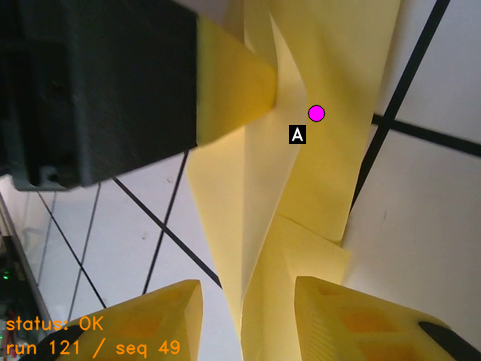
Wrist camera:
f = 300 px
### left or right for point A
right

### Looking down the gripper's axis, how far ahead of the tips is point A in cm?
5.2 centimetres

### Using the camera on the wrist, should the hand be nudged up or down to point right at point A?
up

